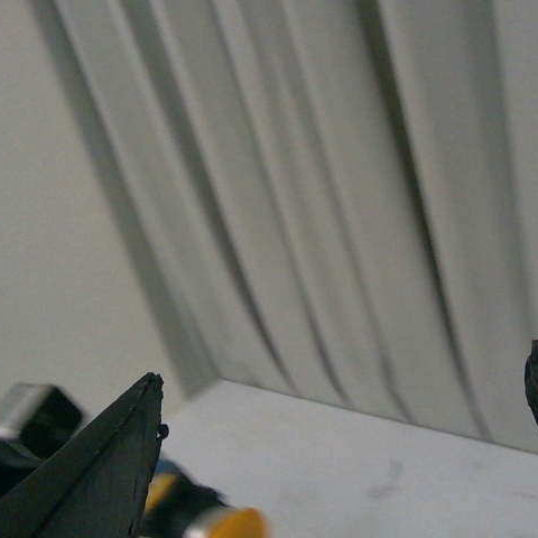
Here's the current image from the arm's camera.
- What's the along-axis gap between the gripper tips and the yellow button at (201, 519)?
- approximately 3.4 cm
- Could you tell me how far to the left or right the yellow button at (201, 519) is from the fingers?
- left: 4.5 cm
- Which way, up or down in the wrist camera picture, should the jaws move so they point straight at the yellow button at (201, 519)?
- down
